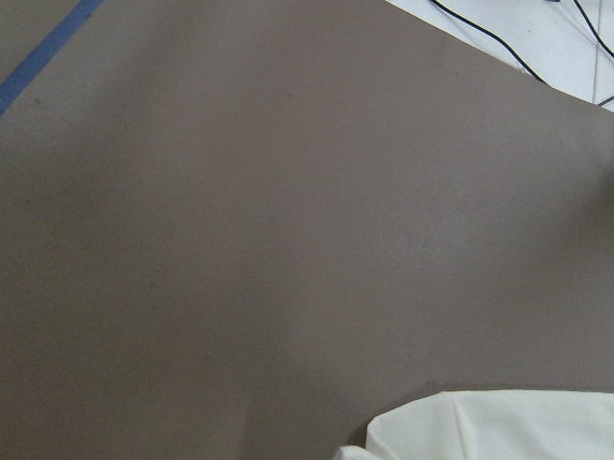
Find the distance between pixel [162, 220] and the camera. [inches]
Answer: 9 inches
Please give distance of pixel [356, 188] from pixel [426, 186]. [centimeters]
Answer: 4 centimeters
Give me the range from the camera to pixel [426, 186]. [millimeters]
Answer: 288 millimeters
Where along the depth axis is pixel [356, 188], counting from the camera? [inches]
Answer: 11 inches
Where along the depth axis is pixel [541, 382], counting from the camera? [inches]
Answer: 10 inches
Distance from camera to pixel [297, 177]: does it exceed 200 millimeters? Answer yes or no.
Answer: yes
